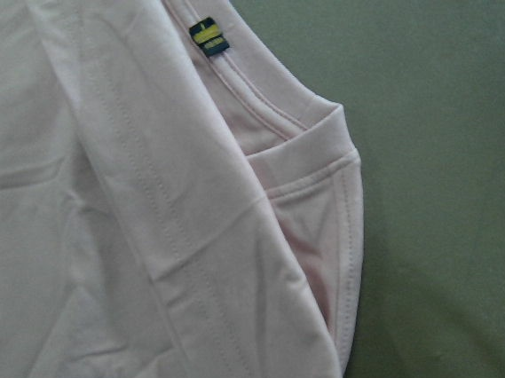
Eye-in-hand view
Input: distance the folded layers at (293, 337) and the small yellow-black neck label at (209, 36)
A: 34.0 in B: 18.2 in C: 5.2 in D: 9.7 in
Output: C
Input: Could you estimate how far the folded layers at (293, 337) is from the camera?
A: 17.5 in B: 6.2 in C: 10.4 in D: 29.2 in
Output: B
Input: From this photo, how wide is the small yellow-black neck label at (209, 36)?
Output: 0.5 in
